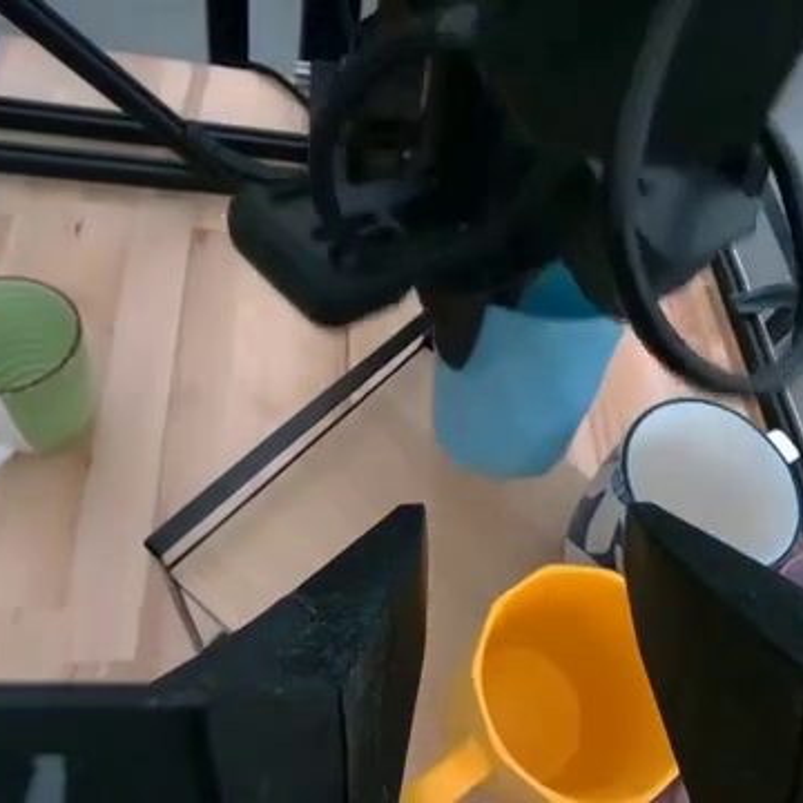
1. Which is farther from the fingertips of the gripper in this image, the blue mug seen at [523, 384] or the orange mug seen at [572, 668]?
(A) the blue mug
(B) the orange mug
B
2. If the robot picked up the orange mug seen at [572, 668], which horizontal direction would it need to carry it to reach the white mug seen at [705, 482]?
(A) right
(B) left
A
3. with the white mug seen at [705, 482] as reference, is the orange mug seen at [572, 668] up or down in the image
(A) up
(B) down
B
